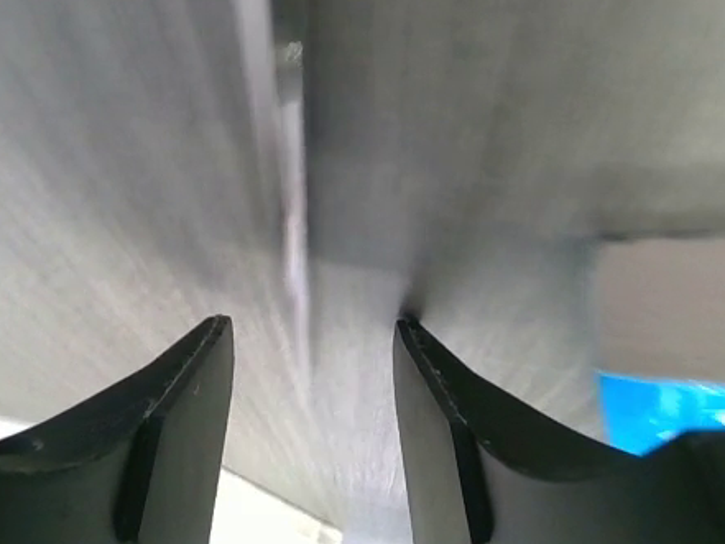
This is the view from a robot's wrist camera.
| d_depth(the point at <87, 235>, the point at <633, 352>) | 0.052 m |
| range to the point at <512, 441> | 0.079 m |
| the point at <387, 250> z distance from camera | 0.121 m |
| closer to camera (the point at <255, 156> vs the point at <415, 296>) | the point at <255, 156> |
| range to the point at <449, 265> | 0.122 m |
